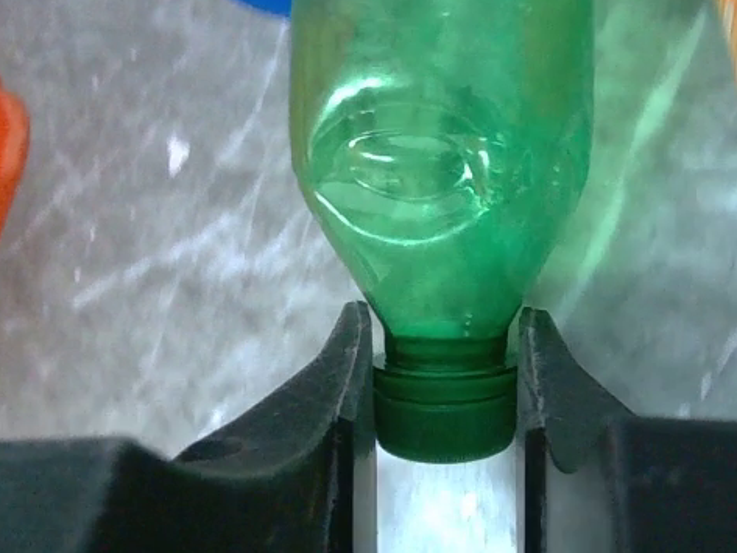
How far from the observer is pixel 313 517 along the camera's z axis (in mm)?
66

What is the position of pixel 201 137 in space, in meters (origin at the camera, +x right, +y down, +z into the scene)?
(-0.054, -0.046, 0.234)

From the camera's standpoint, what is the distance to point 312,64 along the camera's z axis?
12.4 cm

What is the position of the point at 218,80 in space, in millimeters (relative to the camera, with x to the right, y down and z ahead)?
(-49, -65, 232)

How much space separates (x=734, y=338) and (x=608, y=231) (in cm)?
3.5

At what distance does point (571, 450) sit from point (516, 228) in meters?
0.06

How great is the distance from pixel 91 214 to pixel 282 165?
94 mm

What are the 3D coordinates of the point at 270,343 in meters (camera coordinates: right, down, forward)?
(-0.027, 0.019, 0.202)

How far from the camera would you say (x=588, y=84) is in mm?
121

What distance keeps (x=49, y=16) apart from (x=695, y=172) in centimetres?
28.0

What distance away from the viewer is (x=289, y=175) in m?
0.21

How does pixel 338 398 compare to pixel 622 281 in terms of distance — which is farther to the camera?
pixel 622 281

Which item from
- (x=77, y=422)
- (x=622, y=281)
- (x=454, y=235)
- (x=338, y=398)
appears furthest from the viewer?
(x=77, y=422)

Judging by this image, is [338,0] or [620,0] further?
[620,0]

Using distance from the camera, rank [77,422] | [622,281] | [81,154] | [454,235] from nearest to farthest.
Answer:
[454,235], [622,281], [77,422], [81,154]

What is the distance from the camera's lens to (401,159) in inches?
4.60

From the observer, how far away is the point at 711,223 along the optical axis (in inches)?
5.11

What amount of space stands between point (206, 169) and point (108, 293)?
59mm

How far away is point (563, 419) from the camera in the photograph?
0.268ft

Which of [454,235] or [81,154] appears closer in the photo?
[454,235]

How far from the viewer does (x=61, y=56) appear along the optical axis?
0.29 metres

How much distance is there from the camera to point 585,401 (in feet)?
0.29
